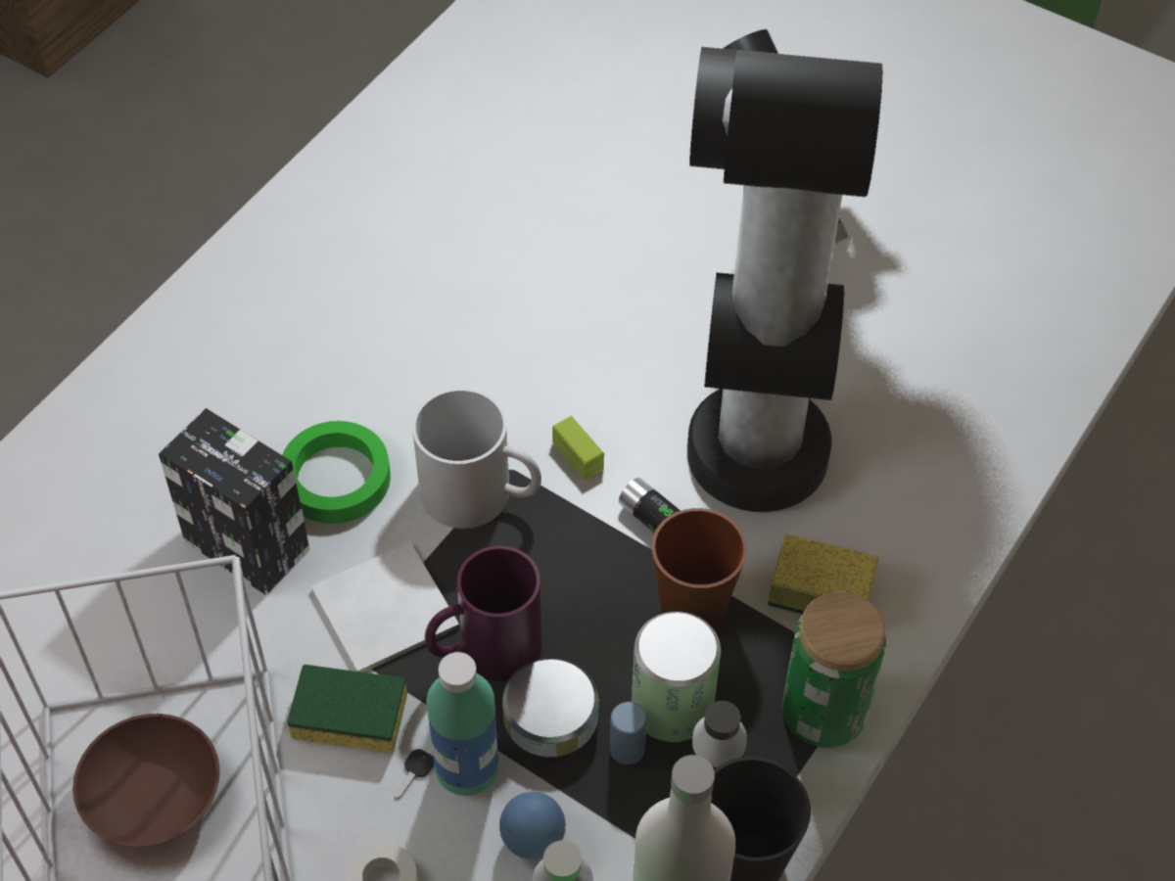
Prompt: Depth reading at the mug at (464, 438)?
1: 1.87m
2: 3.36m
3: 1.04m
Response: 1

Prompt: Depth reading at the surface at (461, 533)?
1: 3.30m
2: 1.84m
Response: 2

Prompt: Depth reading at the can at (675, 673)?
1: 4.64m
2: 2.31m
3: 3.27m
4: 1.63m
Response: 4

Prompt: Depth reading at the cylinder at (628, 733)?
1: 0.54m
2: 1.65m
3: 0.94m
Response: 2

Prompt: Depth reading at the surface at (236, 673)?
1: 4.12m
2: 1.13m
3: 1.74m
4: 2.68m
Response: 3

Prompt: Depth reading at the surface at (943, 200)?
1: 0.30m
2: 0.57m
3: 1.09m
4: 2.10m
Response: 4

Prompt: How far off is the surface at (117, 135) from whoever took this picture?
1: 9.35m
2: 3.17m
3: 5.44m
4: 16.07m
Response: 2

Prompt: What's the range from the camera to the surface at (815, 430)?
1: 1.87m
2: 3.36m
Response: 1

